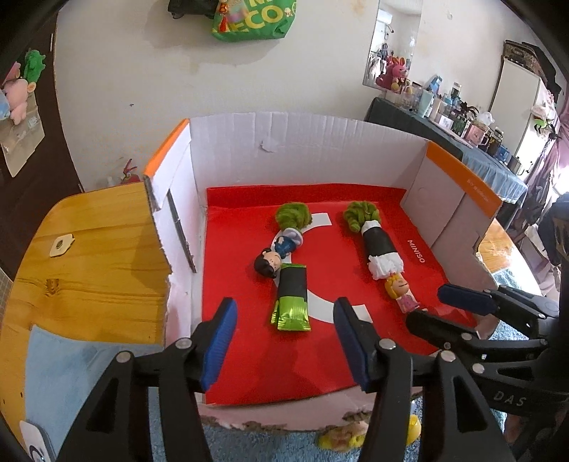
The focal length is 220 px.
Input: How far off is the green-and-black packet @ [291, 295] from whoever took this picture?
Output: 16.1 cm
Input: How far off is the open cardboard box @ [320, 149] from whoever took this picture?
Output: 21.0 cm
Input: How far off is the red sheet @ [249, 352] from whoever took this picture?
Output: 14.0 cm
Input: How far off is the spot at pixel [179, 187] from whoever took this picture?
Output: 14.4 cm
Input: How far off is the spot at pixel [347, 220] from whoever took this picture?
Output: 22.9 cm
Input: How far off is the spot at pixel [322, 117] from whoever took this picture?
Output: 18.5 cm
